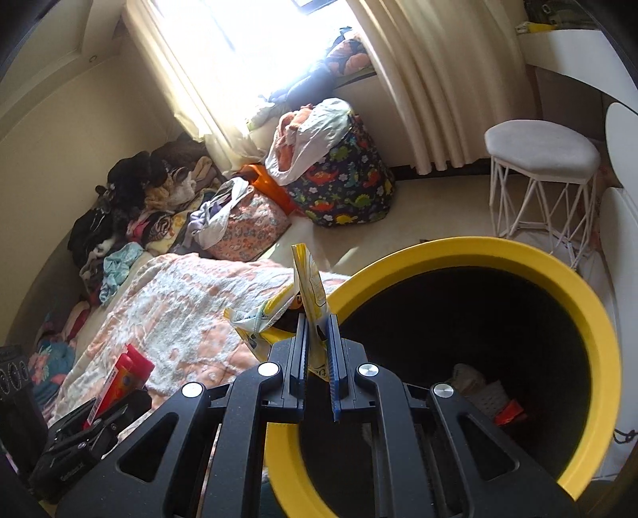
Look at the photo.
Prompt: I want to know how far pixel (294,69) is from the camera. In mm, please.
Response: Approximately 1168 mm.

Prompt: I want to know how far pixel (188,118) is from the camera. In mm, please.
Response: Approximately 1518 mm.

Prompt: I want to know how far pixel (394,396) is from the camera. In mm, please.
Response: Approximately 64 mm.

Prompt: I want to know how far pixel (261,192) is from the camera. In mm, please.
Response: Approximately 1514 mm.

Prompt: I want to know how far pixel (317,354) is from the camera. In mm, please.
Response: Approximately 121 mm.

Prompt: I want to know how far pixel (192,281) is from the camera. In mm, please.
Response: Approximately 435 mm.

